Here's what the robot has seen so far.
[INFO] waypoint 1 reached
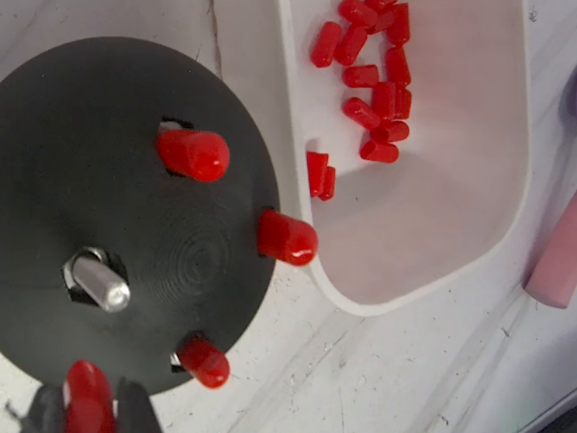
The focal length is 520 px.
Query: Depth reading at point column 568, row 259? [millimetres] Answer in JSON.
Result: {"answer_mm": 496}
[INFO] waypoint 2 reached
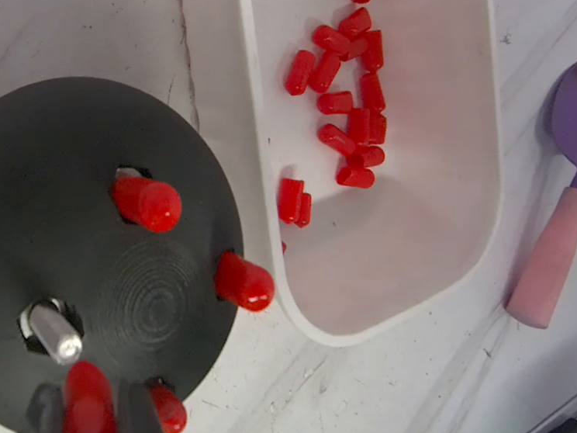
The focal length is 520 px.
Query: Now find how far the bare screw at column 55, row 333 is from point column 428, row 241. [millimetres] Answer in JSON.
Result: {"answer_mm": 264}
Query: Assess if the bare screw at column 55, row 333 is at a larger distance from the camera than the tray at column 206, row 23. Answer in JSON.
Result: {"answer": false}
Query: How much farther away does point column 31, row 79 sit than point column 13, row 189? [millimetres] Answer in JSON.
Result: {"answer_mm": 84}
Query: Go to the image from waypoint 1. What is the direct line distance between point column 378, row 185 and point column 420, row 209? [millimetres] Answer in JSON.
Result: {"answer_mm": 25}
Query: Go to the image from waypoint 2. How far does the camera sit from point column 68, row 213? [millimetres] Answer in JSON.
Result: {"answer_mm": 134}
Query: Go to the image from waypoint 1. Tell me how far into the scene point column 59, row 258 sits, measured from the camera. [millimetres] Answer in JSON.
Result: {"answer_mm": 134}
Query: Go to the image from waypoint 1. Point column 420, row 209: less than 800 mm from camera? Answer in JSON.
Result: {"answer": true}
